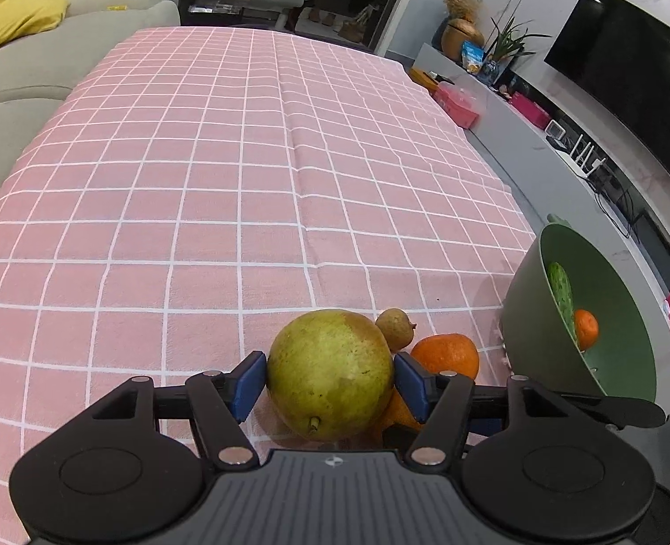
the low TV bench at (529, 134) depth value (inches):
55.5
point (94, 396) depth estimate (inches):
5.3
farther of the pink checked cloth at (244, 185) and the big green pear at (331, 375):
pink checked cloth
farthest of point (577, 295) and point (522, 100):
point (522, 100)
point (366, 27) depth from viewpoint (inches):
98.9
greater camera distance (point (253, 369), point (231, 197)):
point (231, 197)
